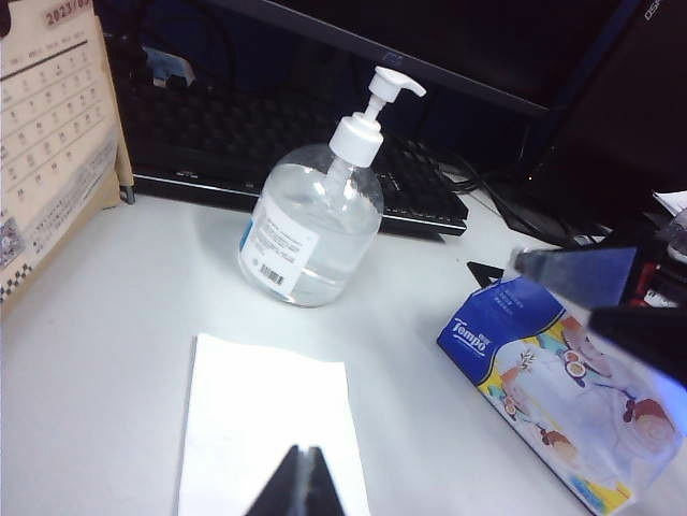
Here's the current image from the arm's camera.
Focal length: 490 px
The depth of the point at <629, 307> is 0.197 meters.
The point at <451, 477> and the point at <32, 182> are 0.276 meters apart.
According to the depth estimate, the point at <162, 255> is 0.327 meters from the camera.
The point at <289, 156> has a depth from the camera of 0.325 meters.
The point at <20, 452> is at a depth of 0.201 meters.
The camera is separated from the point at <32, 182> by 0.238 meters.
